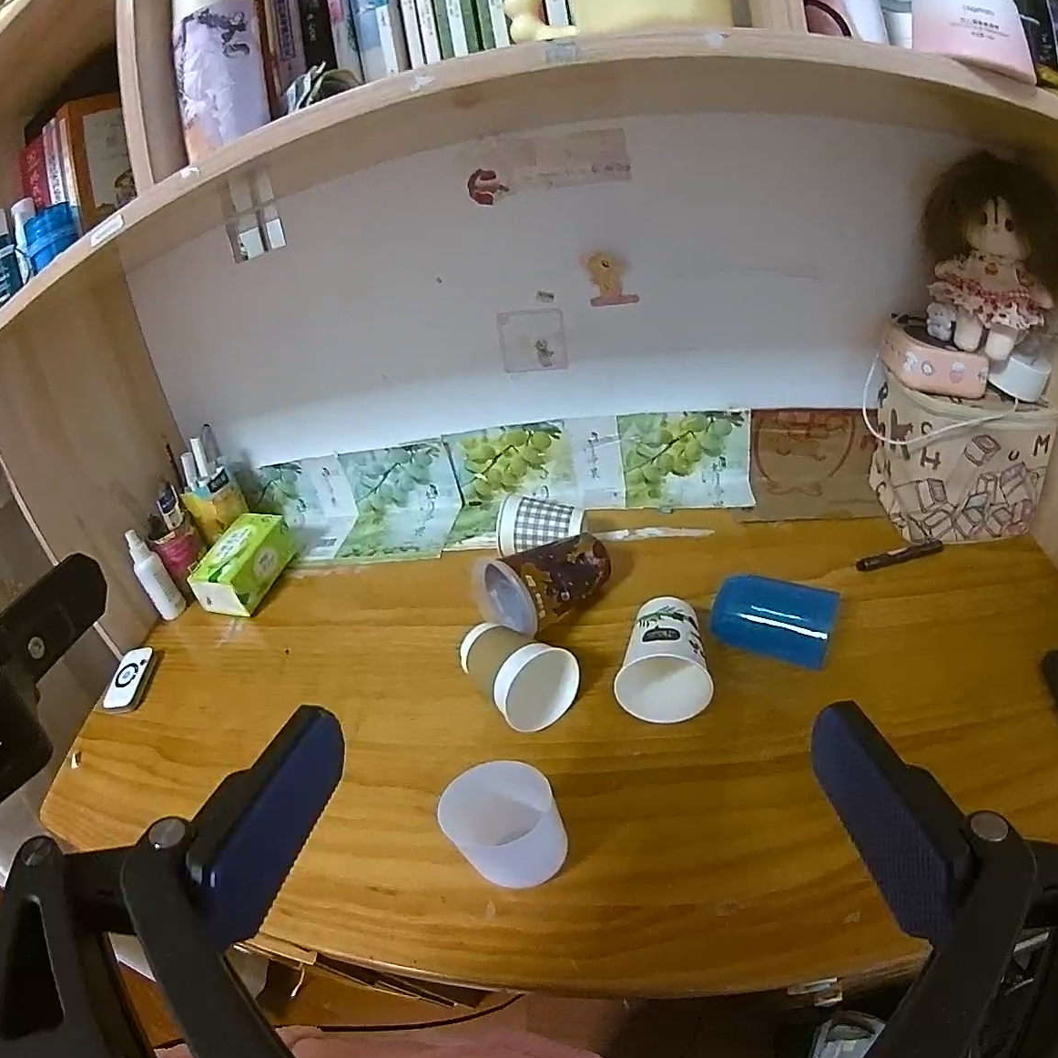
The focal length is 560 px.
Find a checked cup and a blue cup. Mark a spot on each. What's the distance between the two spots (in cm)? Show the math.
Checked cup: at (537, 523), depth: about 56.4 cm
Blue cup: at (774, 620), depth: about 42.4 cm
Difference in the image plane: about 21.3 cm
Depth difference = 56.4 - 42.4 = 14.0 cm
Straight-line distance = sqrt(difference in the image plane^2 + depth difference^2) = sqrt(21.3^2 + 14.0^2) = 25.5 cm
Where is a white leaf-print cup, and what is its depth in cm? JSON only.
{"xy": [665, 659], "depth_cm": 38.8}
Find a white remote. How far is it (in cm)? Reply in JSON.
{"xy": [127, 677], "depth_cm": 49.5}
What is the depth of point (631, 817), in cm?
35.8
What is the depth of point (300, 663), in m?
0.52
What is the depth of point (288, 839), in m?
0.08
